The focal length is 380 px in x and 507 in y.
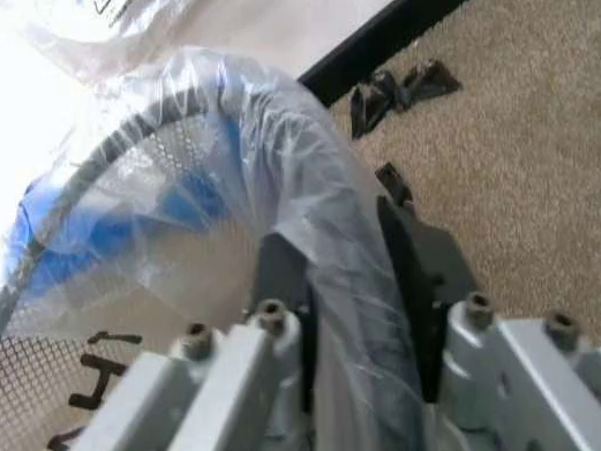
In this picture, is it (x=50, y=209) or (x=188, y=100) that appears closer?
(x=188, y=100)

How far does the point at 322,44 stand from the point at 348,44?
31 mm

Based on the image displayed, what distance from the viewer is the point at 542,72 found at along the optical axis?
0.350 metres

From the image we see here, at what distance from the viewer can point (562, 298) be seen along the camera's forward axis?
0.287 meters

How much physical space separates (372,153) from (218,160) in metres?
0.296

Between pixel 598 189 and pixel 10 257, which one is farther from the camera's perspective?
pixel 598 189

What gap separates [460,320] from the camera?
0.081 m

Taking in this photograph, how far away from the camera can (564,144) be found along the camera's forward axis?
32.0 cm

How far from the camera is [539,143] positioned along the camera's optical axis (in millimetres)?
333

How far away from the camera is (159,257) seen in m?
0.198

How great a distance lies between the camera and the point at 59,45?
0.341 metres

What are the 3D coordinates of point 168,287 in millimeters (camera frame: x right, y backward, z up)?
(-71, -204, -25)

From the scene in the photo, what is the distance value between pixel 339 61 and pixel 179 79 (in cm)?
32.9

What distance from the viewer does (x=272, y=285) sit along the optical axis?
94 millimetres

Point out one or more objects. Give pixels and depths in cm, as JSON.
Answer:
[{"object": "trash bin", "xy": [92, 171], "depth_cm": 17.6}]

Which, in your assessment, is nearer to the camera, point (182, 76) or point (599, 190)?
point (182, 76)

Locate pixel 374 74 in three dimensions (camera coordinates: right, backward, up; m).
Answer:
(0.092, -0.463, 0.141)

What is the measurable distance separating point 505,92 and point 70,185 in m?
0.373
